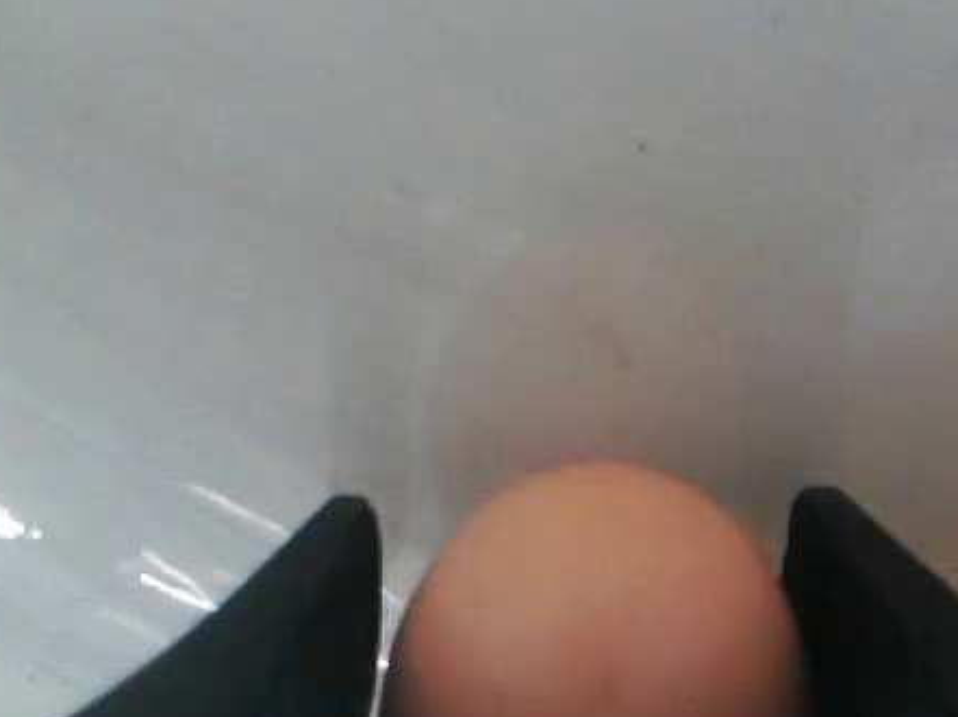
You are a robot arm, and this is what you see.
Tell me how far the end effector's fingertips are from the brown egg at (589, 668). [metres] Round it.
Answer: 0.03 m
